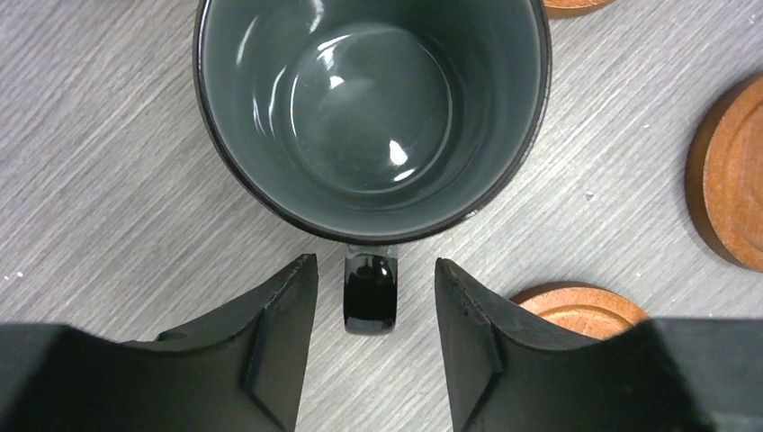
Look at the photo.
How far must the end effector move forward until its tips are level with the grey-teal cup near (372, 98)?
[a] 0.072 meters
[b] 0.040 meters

[a]

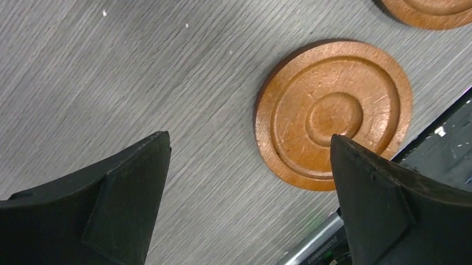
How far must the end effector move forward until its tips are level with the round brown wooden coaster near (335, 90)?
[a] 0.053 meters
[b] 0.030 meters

[a]

